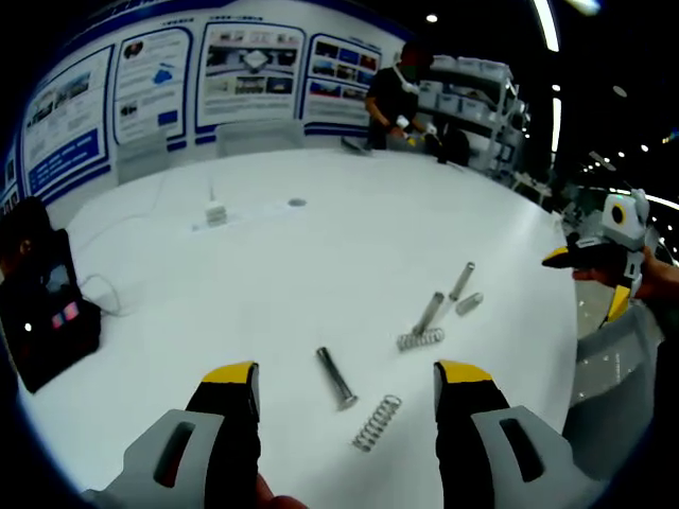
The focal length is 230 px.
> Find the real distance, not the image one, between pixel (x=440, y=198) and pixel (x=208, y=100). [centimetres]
190.2 centimetres.
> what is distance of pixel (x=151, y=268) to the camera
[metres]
0.240 metres.
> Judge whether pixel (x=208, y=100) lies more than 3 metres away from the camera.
No.
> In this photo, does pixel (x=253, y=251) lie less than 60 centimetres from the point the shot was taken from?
Yes.
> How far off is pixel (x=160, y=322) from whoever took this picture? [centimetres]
18.2 centimetres.
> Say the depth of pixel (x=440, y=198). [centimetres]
63.7 centimetres.
